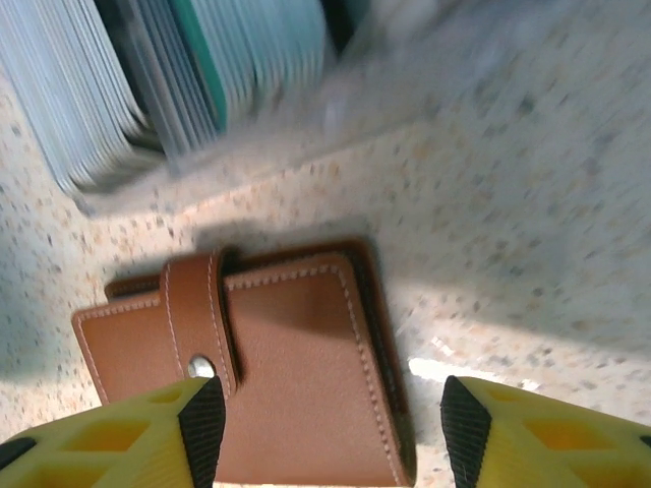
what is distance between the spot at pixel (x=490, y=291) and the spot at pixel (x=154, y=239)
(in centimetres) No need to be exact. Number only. 11
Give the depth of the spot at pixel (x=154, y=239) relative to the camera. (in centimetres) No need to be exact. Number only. 14
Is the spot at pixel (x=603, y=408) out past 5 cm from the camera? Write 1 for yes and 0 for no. 1
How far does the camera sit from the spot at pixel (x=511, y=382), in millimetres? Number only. 113
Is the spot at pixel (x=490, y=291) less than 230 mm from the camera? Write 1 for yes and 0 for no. 1
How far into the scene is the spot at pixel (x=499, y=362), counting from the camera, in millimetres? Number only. 113
